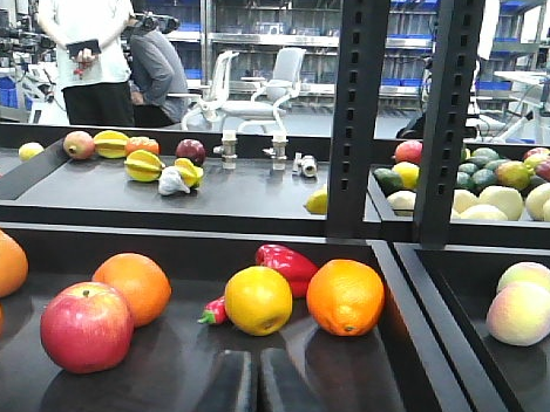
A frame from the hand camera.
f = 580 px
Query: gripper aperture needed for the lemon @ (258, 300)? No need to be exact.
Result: 0.08 meters
